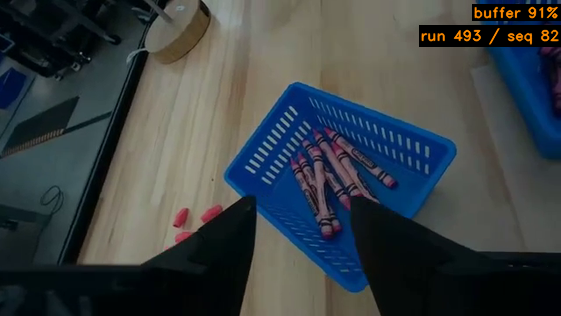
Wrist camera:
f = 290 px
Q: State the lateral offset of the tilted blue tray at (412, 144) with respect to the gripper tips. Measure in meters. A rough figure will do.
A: Maybe 0.08 metres to the right.
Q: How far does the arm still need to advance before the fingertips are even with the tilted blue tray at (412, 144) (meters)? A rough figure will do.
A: Roughly 0.10 metres.
